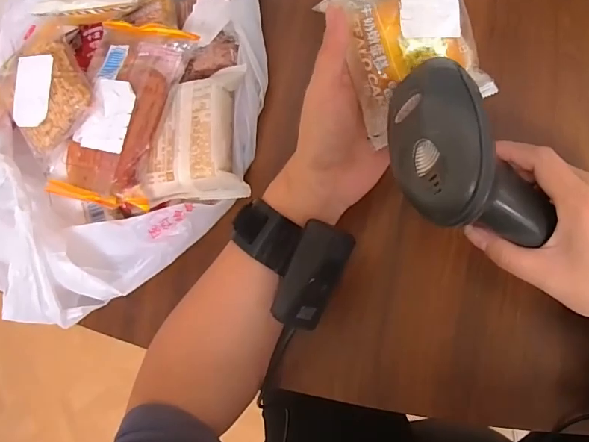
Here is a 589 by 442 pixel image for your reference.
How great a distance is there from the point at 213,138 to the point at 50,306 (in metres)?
0.190

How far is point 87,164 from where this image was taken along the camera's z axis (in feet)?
1.149

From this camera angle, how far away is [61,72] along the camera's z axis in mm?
326

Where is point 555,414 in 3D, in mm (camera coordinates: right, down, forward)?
(187, 143, 277)

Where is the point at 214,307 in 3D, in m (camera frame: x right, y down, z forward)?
(-0.055, 0.058, 0.305)

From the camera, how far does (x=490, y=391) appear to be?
0.297m

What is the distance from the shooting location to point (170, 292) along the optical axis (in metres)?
0.388

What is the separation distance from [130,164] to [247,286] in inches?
5.46

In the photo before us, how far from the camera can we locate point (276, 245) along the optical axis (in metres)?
0.308

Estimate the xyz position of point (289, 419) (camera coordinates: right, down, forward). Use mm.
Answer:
(-11, 220, 480)

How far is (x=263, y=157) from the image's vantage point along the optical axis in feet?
1.297

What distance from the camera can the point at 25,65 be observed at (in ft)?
1.046

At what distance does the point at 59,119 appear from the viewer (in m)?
0.323

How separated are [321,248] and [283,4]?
0.281m

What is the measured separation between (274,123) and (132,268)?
0.173 metres

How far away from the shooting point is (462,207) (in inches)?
8.72

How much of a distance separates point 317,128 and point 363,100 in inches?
1.83
